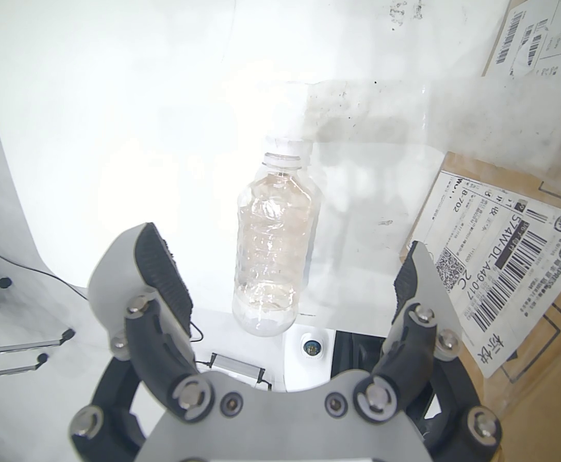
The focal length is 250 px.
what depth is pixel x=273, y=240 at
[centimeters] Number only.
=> 20.3
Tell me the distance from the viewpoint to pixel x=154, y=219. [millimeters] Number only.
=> 273
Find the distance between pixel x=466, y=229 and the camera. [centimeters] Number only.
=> 15.0
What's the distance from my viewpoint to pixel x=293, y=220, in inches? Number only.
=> 7.9
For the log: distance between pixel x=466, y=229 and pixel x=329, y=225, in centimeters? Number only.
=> 11.6
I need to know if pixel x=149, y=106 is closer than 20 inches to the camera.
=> Yes.
